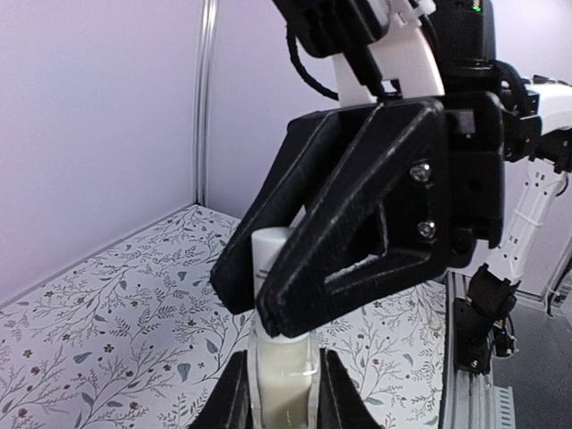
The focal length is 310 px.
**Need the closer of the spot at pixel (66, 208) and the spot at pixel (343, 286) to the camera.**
spot at pixel (343, 286)

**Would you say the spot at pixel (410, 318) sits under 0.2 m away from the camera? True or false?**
False.

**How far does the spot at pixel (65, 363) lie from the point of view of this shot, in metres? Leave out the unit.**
0.328

